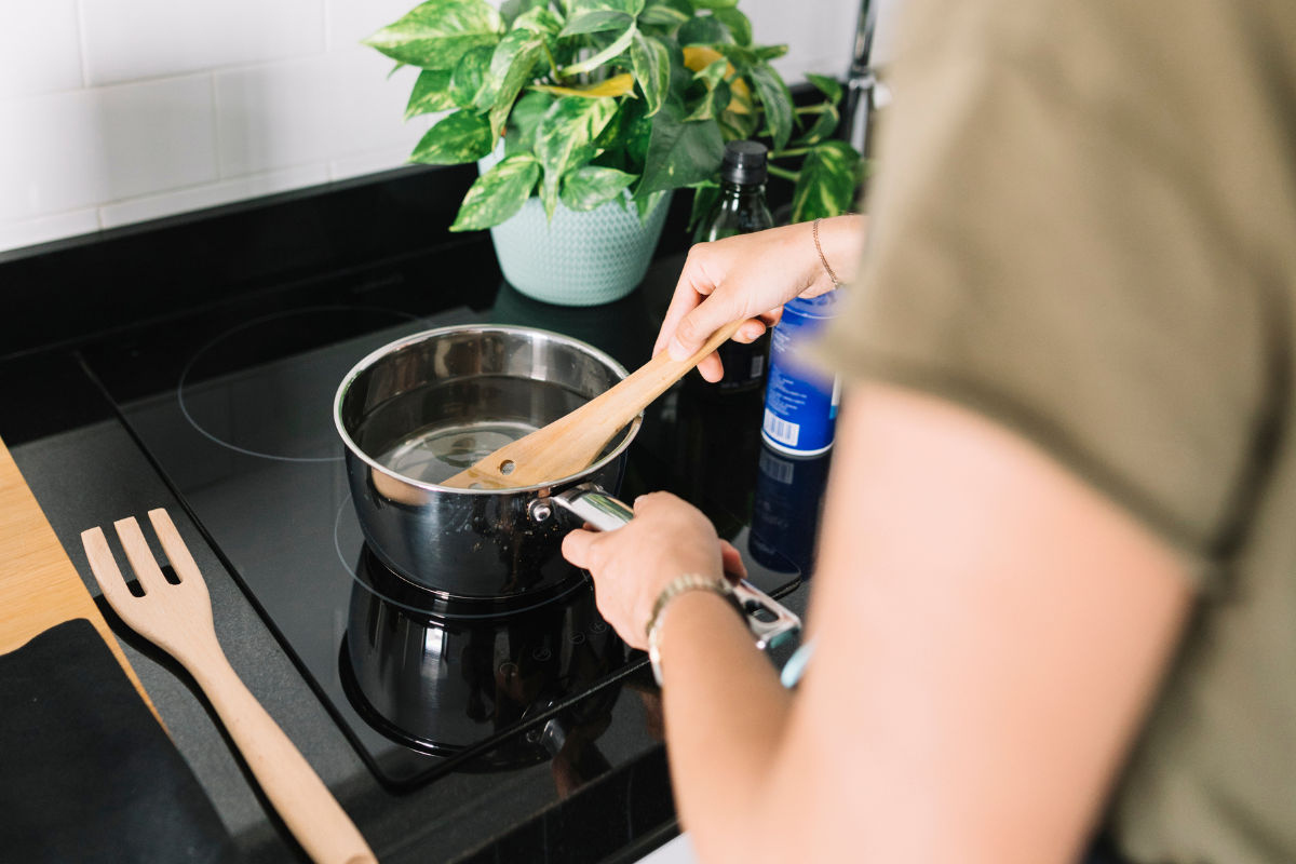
Input: The black induction cooktop seen at [377, 617] from the mint green ceramic planter seen at [578, 252], distance?
Output: The estimated distance from the mint green ceramic planter seen at [578, 252] to the black induction cooktop seen at [377, 617] is 342 millimetres.
Input: Looking at this photo, what's the depth of the black induction cooktop?
Output: The depth of the black induction cooktop is 800 millimetres.
Input: The wooden spatula and the dark glass bottle: which is further from the camera?
Output: Comparing the wooden spatula with the dark glass bottle, the object at greater depth is the dark glass bottle.
Input: Estimate the camera's range to the mint green ceramic planter.
Output: The z-distance from the camera to the mint green ceramic planter is 1046 millimetres.
Input: How far is the stainless steel saucepan seen at [469, 423] from me, looking through this camera?
Output: The stainless steel saucepan seen at [469, 423] has a depth from the camera of 914 millimetres.
Input: How far from the camera would you say the blue spray can is?
Output: Along the camera's viewing axis, the blue spray can is 926 millimetres out.
Input: Estimate how far from the lens the spot at pixel [1002, 669] is.
Output: The camera sees the spot at pixel [1002, 669] at a depth of 488 millimetres.
Input: Quick check: how far is the wooden spatula seen at [583, 428] from the stainless steel saucepan seen at [469, 423]?
Output: The straight-line distance between the wooden spatula seen at [583, 428] and the stainless steel saucepan seen at [469, 423] is 113 millimetres.
